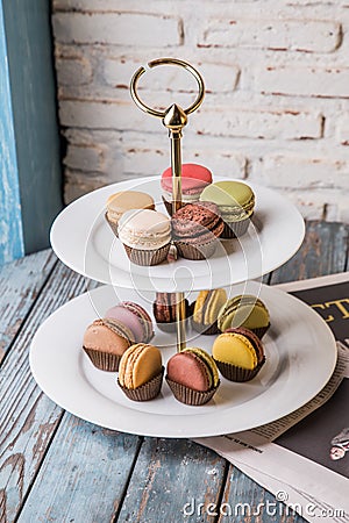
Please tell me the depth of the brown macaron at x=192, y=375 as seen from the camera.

1.151 metres

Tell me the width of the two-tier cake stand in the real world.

0.266 metres

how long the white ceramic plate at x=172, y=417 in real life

0.271 metres

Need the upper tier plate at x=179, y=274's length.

0.213 metres

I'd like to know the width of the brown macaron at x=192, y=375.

0.044 metres

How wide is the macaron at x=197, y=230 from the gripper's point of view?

0.042 metres

